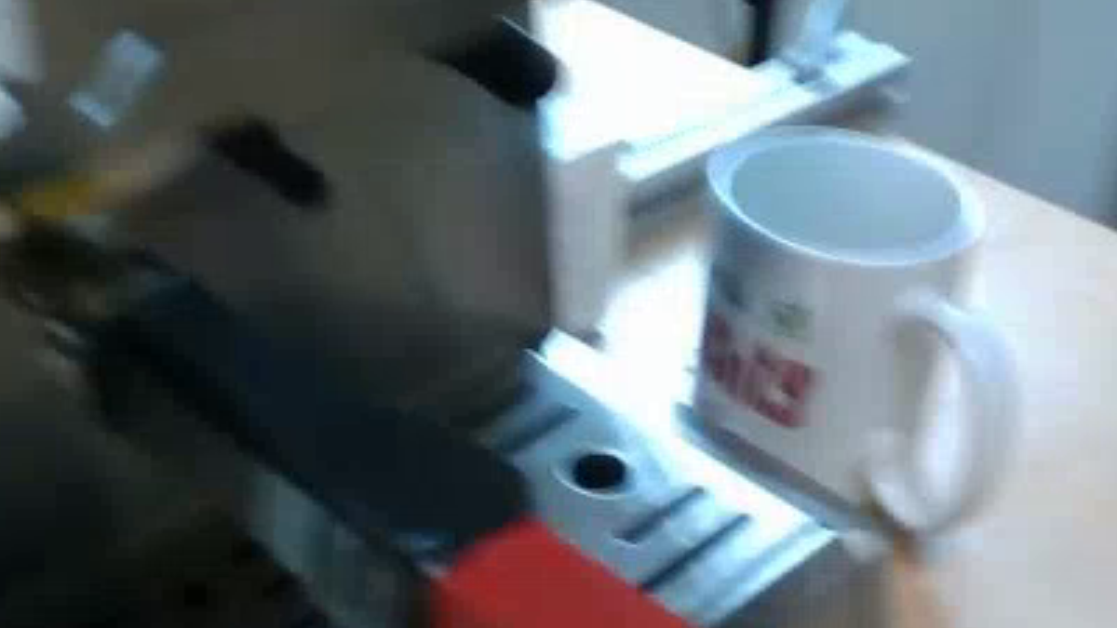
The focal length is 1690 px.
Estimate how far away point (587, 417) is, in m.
0.48
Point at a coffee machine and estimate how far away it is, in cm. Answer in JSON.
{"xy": [90, 378], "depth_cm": 25.0}
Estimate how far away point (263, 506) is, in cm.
22.8
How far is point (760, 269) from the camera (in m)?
0.50
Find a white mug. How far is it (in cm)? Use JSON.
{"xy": [847, 336], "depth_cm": 49.9}
